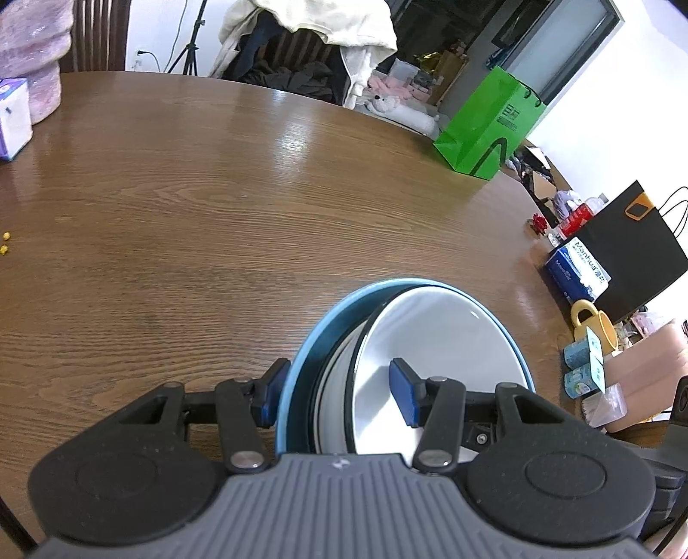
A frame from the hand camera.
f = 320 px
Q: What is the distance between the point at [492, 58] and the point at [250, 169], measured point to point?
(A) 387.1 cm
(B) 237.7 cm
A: A
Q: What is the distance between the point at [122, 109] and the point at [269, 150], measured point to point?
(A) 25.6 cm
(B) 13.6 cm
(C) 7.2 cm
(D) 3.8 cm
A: A
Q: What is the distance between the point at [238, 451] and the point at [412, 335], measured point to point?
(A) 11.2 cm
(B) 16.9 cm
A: A
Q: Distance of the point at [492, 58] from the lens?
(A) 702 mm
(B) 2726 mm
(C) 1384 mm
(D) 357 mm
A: B
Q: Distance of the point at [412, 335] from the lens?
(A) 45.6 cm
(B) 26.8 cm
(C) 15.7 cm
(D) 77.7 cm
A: C
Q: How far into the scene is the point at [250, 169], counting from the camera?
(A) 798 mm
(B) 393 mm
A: B
